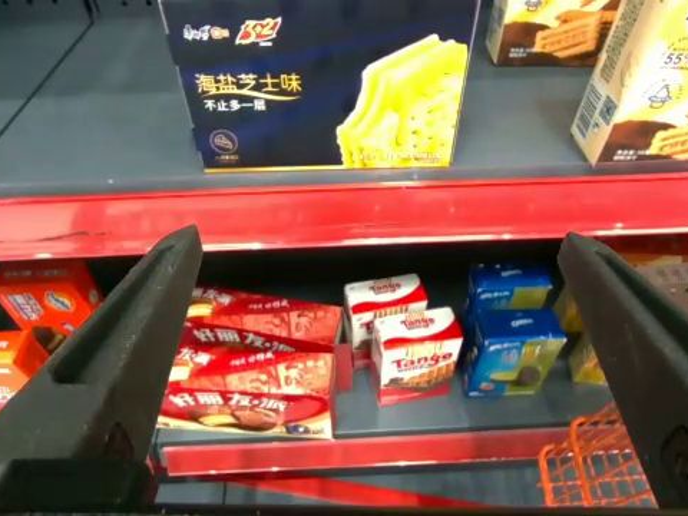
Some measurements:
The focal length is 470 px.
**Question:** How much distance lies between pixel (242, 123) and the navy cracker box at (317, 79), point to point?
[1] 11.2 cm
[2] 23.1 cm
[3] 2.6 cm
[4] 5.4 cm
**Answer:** [4] 5.4 cm

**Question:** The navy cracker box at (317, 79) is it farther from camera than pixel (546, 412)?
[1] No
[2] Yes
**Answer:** [1] No

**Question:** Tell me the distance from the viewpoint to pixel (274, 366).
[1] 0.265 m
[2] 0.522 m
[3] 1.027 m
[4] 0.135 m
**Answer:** [2] 0.522 m

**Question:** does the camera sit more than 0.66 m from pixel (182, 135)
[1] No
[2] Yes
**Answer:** [1] No

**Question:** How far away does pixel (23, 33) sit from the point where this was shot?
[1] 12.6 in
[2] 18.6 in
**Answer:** [2] 18.6 in

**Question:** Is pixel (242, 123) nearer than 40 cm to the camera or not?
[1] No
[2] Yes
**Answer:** [2] Yes

